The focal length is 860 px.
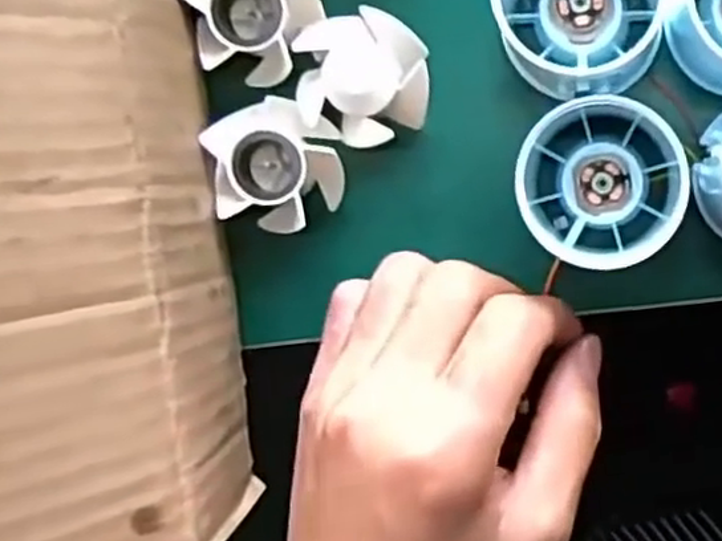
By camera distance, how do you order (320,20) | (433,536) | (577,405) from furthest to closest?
(320,20)
(577,405)
(433,536)

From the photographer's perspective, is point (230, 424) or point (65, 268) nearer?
point (65, 268)

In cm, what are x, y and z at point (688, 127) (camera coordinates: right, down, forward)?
(11.3, -5.0, 28.1)

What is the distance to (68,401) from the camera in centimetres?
25.6

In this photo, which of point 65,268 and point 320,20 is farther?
point 320,20

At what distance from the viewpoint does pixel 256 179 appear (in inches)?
12.25

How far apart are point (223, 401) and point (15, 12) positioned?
0.413 ft

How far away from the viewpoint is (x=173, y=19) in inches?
11.68

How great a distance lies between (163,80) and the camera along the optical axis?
0.928ft

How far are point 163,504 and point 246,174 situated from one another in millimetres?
107

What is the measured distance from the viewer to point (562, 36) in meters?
0.270

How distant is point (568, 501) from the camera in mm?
258

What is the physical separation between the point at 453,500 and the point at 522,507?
0.100 ft

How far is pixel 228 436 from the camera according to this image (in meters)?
0.303

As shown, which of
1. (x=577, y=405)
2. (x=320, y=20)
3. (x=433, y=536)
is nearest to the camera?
(x=433, y=536)

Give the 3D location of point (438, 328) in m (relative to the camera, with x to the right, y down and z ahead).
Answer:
(0.024, 0.017, 0.258)

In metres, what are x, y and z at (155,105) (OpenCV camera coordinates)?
(-0.055, -0.048, 0.278)

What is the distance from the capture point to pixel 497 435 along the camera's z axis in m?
0.242

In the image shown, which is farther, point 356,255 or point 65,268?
point 356,255

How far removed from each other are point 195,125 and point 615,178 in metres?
0.136

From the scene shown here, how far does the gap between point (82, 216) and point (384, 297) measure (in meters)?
0.084

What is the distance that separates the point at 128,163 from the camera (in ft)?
0.866

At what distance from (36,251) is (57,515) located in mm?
69
